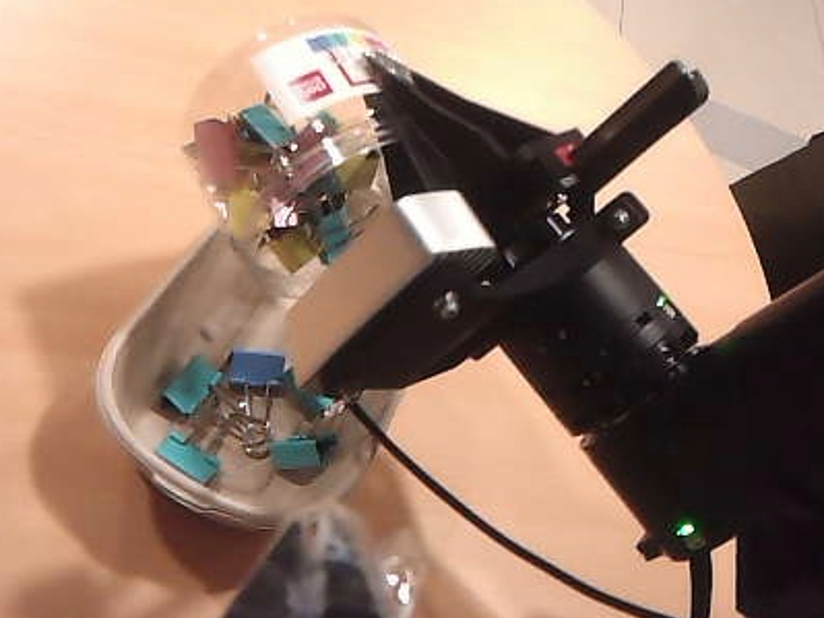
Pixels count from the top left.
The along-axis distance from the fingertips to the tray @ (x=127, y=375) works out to 23.1 centimeters.
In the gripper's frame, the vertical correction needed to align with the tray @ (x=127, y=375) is 17.8 centimeters down.
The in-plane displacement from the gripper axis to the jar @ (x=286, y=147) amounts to 3.4 centimeters left and 7.5 centimeters down.
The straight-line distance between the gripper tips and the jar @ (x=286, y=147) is 24.9 centimeters.
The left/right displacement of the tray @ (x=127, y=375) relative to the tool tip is 10.4 centimeters left.
